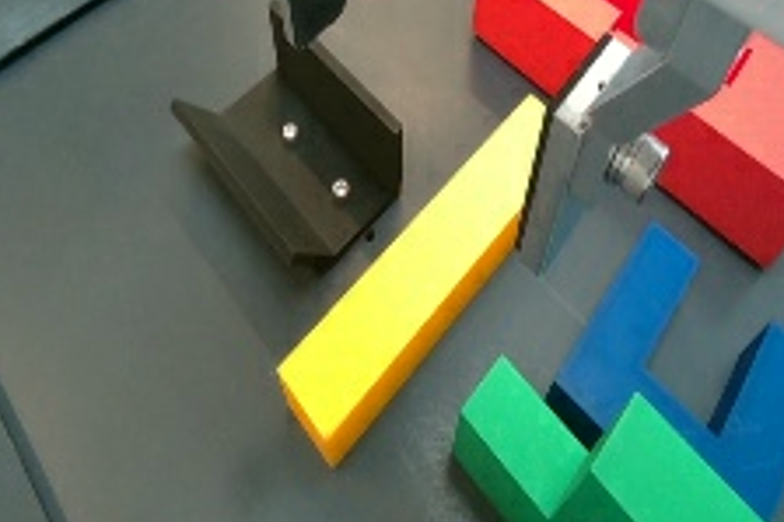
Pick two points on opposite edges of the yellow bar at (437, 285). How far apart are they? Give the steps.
True size ≈ 5.2 cm
Endpoints: (389, 245), (464, 308)
Size in the image = sqrt((464 - 389)^2 + (308 - 245)^2) = 98 px
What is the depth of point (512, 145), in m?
0.326
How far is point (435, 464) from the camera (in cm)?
28.3
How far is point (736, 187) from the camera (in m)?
0.315
